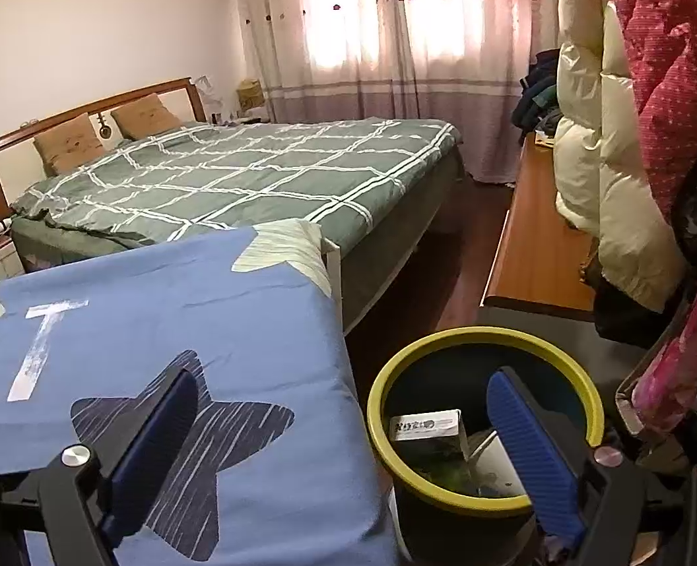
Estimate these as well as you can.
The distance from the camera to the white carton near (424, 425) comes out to 0.39 meters.
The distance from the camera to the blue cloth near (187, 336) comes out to 0.41 meters.
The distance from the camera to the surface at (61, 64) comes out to 1.92 meters.
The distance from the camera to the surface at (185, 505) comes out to 0.24 meters.
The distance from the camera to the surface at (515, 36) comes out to 2.29 meters.
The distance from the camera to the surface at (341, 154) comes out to 1.74 meters.
